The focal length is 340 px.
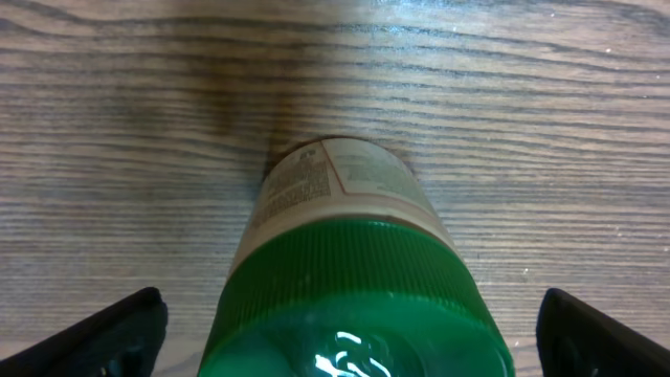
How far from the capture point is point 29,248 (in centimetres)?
14.9

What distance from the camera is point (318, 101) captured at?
0.409 ft

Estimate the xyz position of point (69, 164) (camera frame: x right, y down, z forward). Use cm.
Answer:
(-10.5, -1.0, 13.3)

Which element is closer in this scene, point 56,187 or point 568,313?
point 568,313

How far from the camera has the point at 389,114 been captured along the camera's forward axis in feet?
0.419

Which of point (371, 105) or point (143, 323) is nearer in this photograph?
point (143, 323)

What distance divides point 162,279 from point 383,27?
0.473 feet

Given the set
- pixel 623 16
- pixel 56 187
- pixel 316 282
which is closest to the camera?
pixel 316 282

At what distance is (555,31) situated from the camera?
0.116m

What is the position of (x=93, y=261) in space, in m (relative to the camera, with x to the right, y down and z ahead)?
(-0.110, 0.033, 0.153)

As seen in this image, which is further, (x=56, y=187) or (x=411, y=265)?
(x=56, y=187)

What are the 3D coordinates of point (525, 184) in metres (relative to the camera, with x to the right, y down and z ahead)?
(0.079, -0.002, 0.142)

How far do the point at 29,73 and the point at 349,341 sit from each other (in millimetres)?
141

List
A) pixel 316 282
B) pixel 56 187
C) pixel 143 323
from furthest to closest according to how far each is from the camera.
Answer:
1. pixel 56 187
2. pixel 143 323
3. pixel 316 282

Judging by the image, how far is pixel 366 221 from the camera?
0.075m

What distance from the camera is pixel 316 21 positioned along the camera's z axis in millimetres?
113

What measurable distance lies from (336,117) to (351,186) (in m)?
0.047

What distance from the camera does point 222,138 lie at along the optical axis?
5.11 inches

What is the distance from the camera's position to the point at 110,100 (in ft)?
0.402

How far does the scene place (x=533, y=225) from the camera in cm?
15.1

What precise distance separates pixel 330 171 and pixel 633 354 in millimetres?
77

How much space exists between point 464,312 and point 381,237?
0.069 ft

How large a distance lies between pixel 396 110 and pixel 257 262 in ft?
0.264
